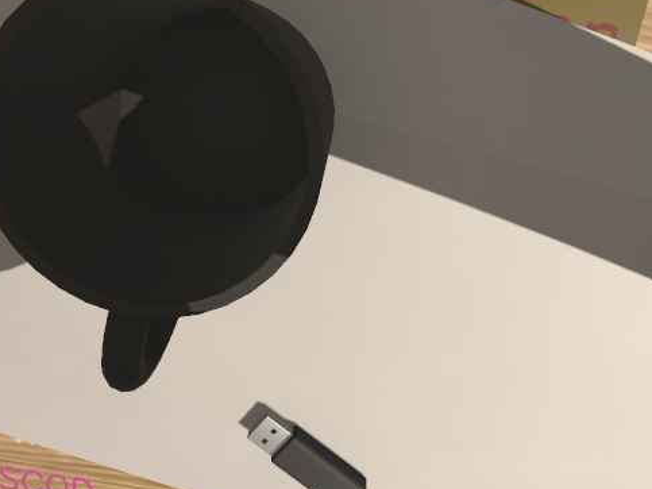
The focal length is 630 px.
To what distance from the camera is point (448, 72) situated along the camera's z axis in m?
0.197

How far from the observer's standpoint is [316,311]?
0.223m

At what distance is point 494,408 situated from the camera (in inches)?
9.10

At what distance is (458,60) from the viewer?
196 millimetres

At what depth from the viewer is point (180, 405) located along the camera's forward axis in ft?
0.774

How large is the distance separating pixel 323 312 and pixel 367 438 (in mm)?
53

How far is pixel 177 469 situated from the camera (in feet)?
0.801

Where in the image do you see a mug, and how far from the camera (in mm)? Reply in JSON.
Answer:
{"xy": [150, 146], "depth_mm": 204}

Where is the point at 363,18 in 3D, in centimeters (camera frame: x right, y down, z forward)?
(1.2, -7.0, 19.3)

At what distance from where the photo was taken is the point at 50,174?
0.153m

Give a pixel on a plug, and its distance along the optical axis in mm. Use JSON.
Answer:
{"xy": [308, 461], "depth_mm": 229}

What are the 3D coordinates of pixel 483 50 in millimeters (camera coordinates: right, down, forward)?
(49, -61, 195)

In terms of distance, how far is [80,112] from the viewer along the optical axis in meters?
0.171

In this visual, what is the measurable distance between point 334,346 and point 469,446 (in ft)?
0.211
